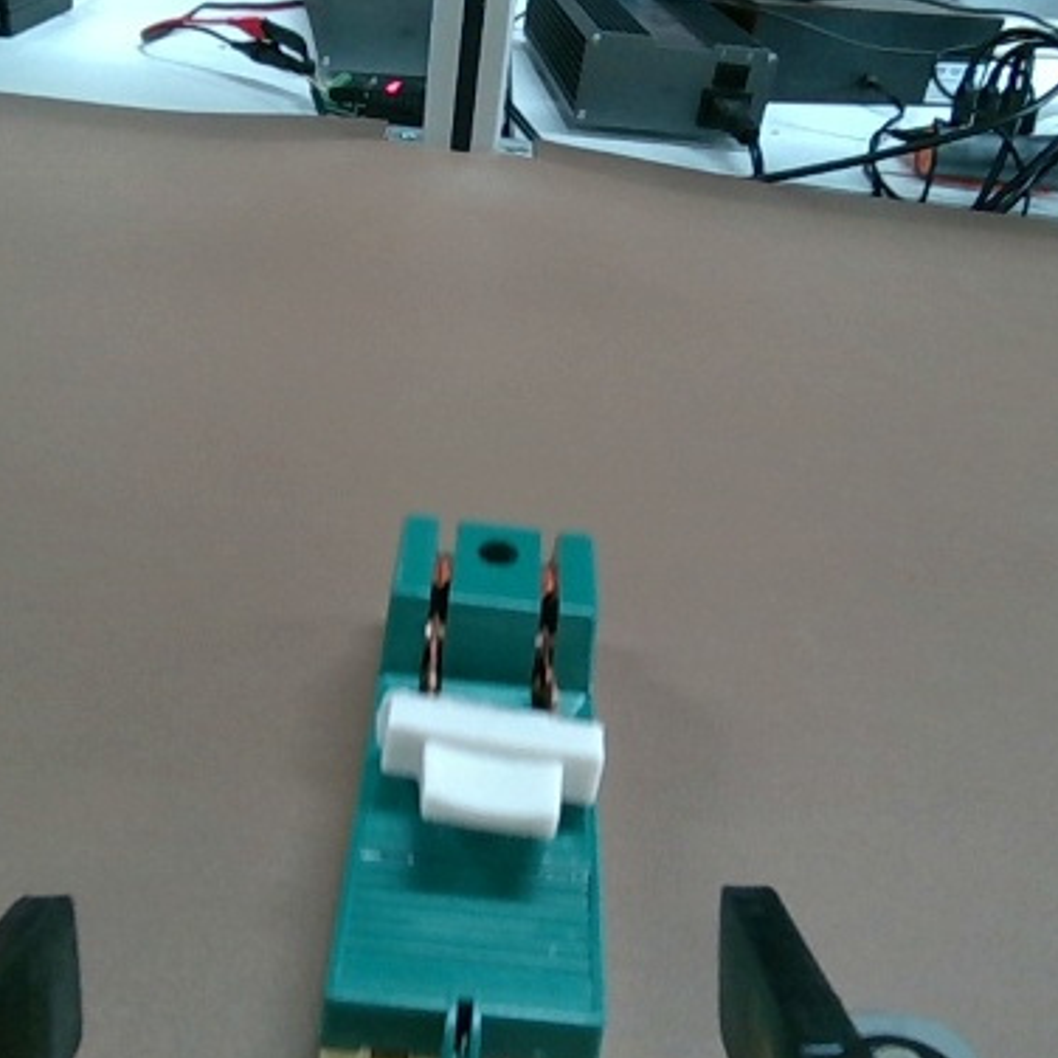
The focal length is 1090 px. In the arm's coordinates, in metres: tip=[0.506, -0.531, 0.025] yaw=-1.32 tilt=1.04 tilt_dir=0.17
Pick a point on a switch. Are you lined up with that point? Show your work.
Switch: pixel (471, 853)
Where the gripper would land if lowered vertically: (403, 920)
Gap right in the picture ≈ 0.011 m
Gap up in the picture ≈ 0.013 m
Picture right, in the arm's axes = (cos(yaw), sin(yaw)) = (cos(-1.32), sin(-1.32)) = (0.248, -0.969)
Picture up, in the arm's axes = (-sin(yaw), cos(yaw)) = (0.969, 0.248)
Move = gap right · picture right + gap up · picture up = 0.011 · (0.248, -0.969) + 0.013 · (0.969, 0.248) = (0.015, -0.007) m
New position = tip + move = (0.506, -0.531) + (0.015, -0.007) = (0.521, -0.538) m
Distance to move = √(0.015² + (-0.007)²) = 0.017 m
Lined up (within 0.02 m)? 0.017 < 0.02, so yes
